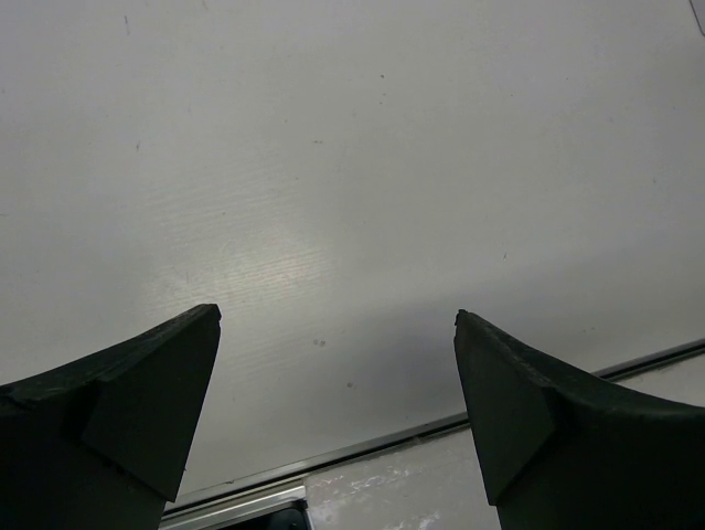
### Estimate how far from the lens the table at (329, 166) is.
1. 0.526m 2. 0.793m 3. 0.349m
3. 0.349m

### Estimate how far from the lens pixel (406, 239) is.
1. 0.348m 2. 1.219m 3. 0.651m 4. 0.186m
1. 0.348m

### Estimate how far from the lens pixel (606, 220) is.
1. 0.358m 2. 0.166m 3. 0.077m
1. 0.358m

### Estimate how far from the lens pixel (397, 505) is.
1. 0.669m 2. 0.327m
2. 0.327m

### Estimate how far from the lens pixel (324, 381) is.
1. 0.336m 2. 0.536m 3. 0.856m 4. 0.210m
1. 0.336m

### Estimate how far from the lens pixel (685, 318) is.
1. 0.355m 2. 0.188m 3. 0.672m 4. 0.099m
1. 0.355m

